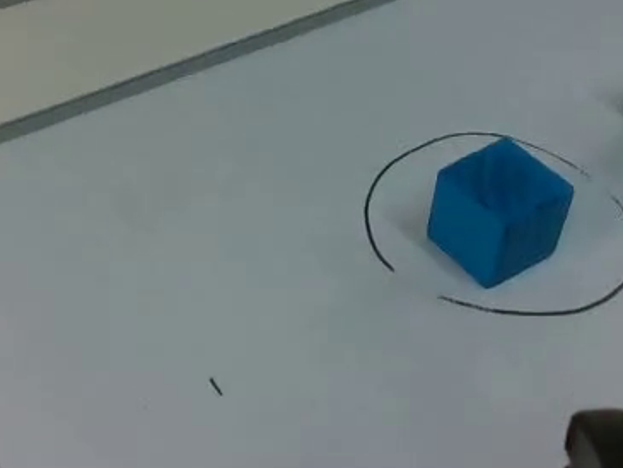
(1) More than 24cm between the camera and point column 282, row 465? Write 1 for yes and 0 for no.
Solution: 1
(2) Based on this photo, what's the distance between point column 157, row 467 and point column 98, row 458? Answer in cm.
Solution: 2.8cm
(3) Please report the distance between the lens and point column 98, row 458. Answer in cm.
Solution: 47.3cm
(4) Less than 30cm between the lens and point column 116, row 391? Write 1 for yes and 0 for no.
Solution: 0
(5) Estimate the depth separation of point column 335, row 142 relative to point column 157, row 467. Answer in cm.
Solution: 16.8cm
(6) the camera and point column 93, row 176 less than 40cm apart? Write 1 for yes and 0 for no.
Solution: 0
(7) Depth estimate for point column 434, row 69, please. Answer in cm.
Solution: 69.9cm
